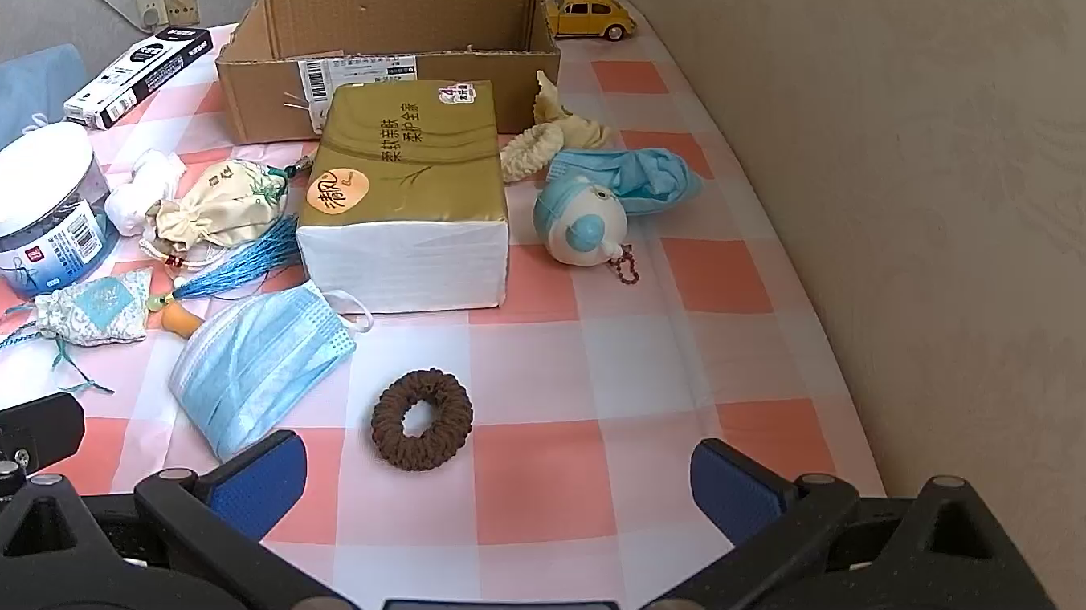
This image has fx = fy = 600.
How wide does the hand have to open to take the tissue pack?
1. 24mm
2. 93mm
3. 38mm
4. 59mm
2
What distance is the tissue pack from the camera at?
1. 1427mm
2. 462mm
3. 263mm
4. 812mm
3
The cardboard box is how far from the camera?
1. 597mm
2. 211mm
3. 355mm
3
